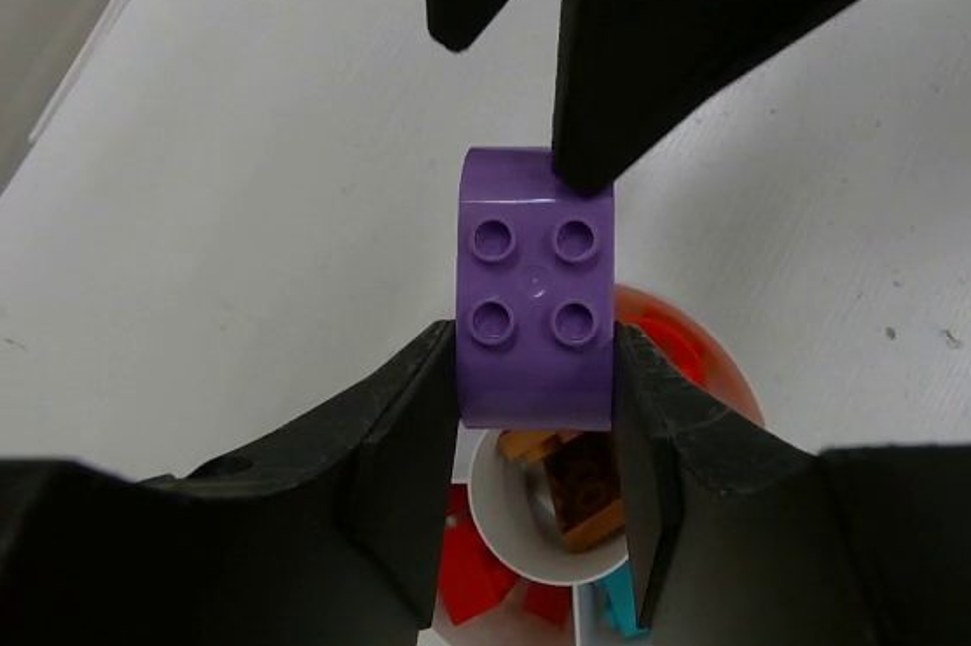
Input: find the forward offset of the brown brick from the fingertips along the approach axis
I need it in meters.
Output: Approximately 0.014m
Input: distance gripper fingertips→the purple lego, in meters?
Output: Approximately 0.015m
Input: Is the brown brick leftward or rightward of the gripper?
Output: Right
